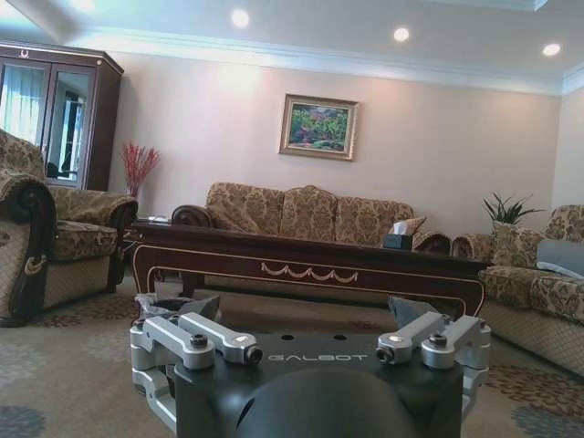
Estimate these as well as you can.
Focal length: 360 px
In terms of depth, which comes first from the camera: point column 168, row 52 or point column 321, row 315?
Answer:
point column 321, row 315
Point column 92, row 365 and point column 105, row 199: which of them is farther from the lens?
Answer:
point column 105, row 199
depth of point column 504, row 150
Answer:
3.75 meters
distance point column 173, row 182 and point column 27, row 75
Answer:
1.67 meters
Report the point-to-point distance between point column 168, row 52 and point column 92, row 365.
Answer:
3.49 meters
Next, the distance between point column 105, row 199 and point column 504, row 150.
Answer:
3.81 meters
In this picture, how far from the camera is point column 27, row 75?
Answer:
3.40 meters
At what distance from the camera does point column 173, row 182 appear?
Answer:
3.77 meters
